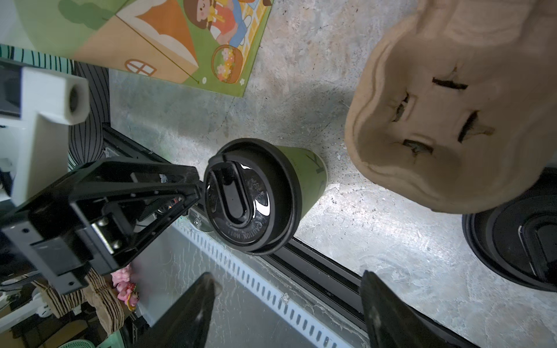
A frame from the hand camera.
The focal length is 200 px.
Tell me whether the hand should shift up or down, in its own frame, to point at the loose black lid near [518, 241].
down
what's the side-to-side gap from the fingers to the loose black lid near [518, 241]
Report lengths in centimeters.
18 centimeters to the right
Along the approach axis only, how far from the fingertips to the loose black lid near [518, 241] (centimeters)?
5 centimeters
